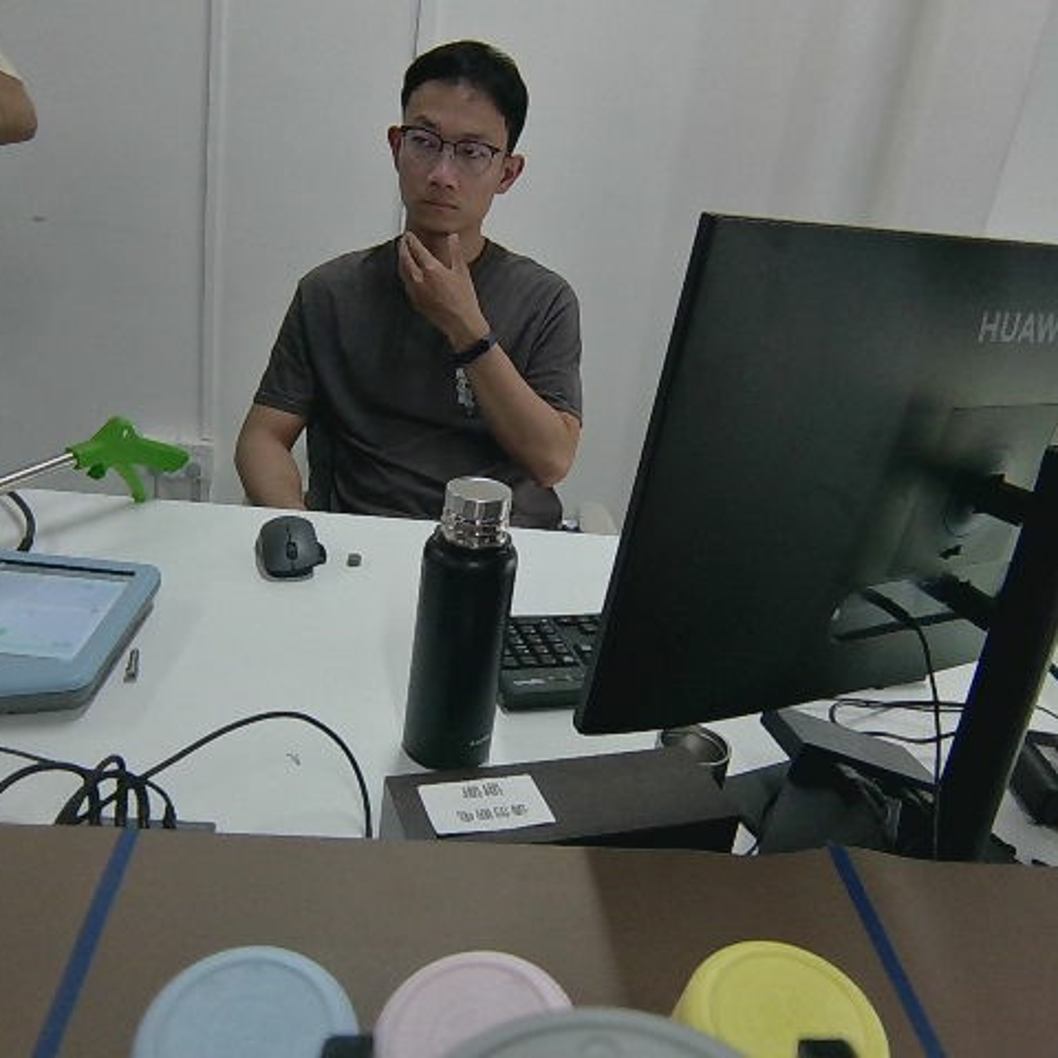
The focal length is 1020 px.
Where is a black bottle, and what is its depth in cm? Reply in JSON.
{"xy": [468, 556], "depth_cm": 72.8}
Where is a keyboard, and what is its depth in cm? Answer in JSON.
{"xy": [547, 651], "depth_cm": 94.7}
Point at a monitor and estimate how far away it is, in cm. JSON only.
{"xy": [871, 386], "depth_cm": 58.3}
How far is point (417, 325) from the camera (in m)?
1.537
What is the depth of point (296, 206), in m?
2.243
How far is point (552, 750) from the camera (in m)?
0.835
